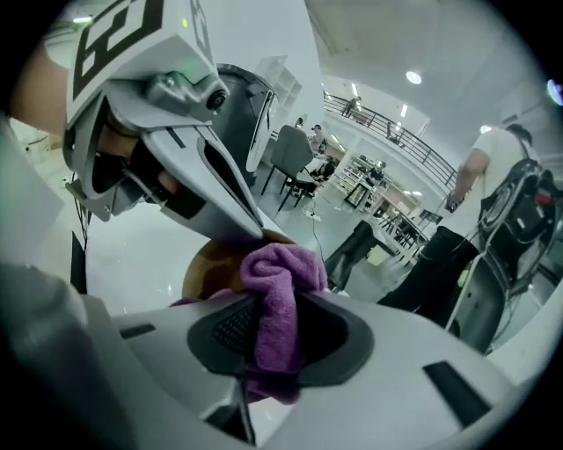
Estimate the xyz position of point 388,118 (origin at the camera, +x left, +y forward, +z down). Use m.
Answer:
(-3.426, 2.887, -3.352)

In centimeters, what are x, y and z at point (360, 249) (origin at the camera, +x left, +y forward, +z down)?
(-11.2, 17.2, 3.9)

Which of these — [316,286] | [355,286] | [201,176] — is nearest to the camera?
[201,176]

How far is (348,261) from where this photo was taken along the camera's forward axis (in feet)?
0.58

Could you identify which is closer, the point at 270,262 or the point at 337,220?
the point at 270,262

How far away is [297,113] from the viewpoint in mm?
2211

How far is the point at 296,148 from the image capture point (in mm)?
975

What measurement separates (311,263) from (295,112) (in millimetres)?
2985

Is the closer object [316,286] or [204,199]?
[204,199]

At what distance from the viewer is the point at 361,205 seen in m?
3.42

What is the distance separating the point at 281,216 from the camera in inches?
52.41

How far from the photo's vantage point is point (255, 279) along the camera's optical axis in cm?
9.5

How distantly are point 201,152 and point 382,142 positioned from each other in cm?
508.8

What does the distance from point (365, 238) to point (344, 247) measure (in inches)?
1.46

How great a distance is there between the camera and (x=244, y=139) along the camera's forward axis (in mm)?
897

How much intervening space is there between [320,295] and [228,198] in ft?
0.29

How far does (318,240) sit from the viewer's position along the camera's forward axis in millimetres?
1299

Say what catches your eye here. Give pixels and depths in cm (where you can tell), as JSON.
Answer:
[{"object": "tan bowl", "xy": [207, 269]}, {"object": "purple cloth", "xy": [282, 269], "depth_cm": 9.8}]
